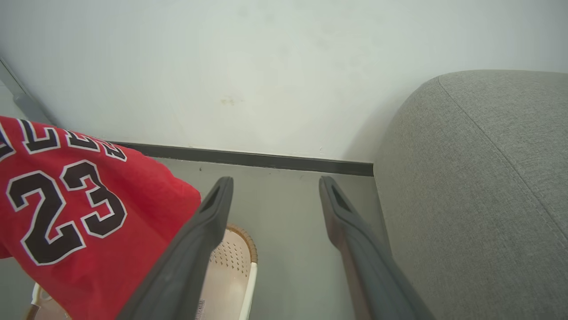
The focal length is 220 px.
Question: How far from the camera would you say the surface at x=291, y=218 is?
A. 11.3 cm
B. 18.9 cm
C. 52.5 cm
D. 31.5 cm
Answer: C

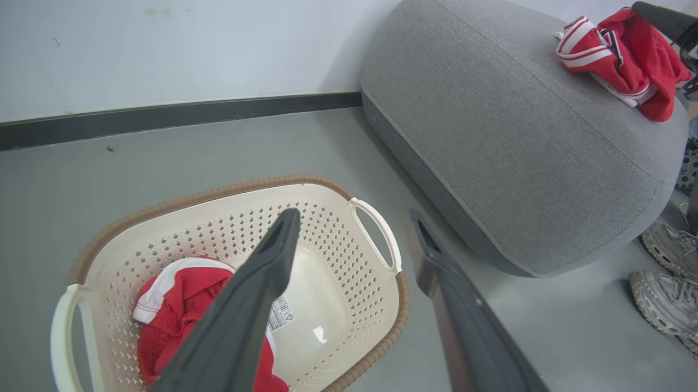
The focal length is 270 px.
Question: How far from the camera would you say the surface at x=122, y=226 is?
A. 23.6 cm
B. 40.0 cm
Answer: A

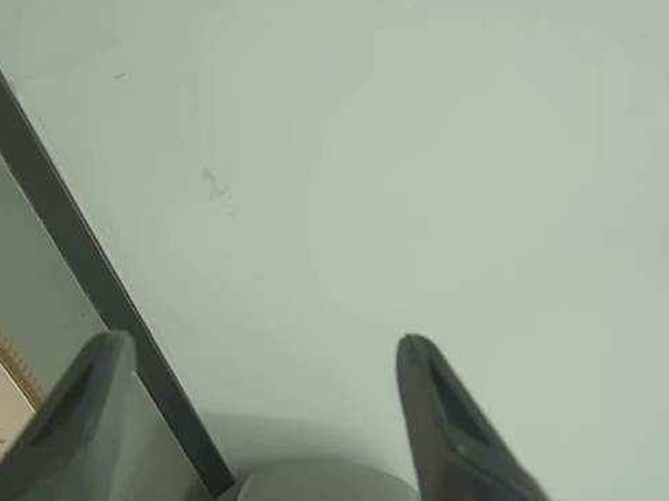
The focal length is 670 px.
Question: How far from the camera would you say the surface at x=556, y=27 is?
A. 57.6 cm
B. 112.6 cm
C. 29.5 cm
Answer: A

